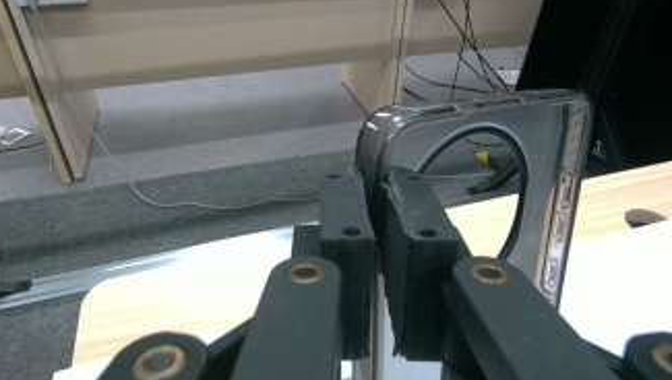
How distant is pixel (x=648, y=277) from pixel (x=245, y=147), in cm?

About 153.1 centimeters apart.

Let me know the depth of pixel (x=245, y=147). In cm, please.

Roughly 176.0 centimeters.

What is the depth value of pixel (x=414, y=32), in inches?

It's about 63.3 inches away.

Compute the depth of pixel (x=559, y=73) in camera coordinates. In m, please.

Around 1.424 meters.

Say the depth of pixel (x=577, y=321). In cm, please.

I'd estimate 34.7 centimeters.

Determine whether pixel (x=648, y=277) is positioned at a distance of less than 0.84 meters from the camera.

yes

